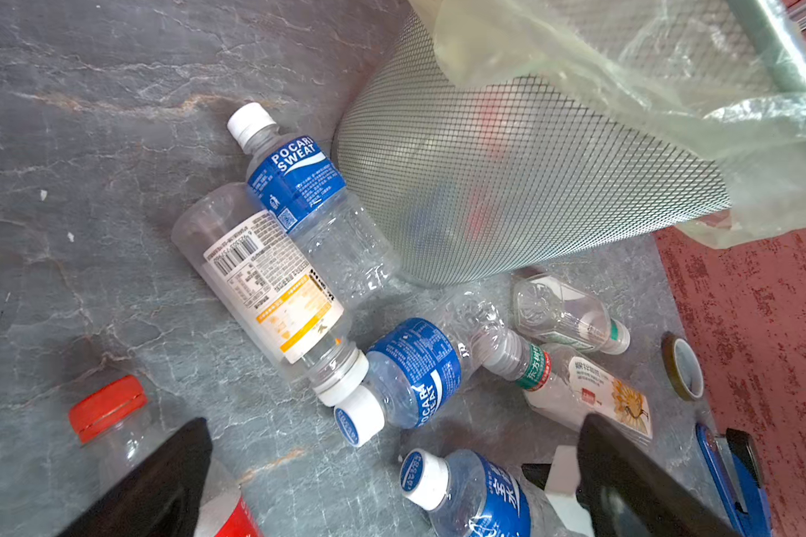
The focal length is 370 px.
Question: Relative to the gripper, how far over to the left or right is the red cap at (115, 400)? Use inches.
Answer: left 5.2 inches

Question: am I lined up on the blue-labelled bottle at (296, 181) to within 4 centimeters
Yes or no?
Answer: no

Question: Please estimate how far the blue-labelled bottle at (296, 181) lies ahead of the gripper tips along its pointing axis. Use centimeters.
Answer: 18.5 centimeters

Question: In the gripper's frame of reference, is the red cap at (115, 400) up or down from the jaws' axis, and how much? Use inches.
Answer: down 2.5 inches

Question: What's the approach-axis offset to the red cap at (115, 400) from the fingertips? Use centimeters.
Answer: 6.6 centimeters

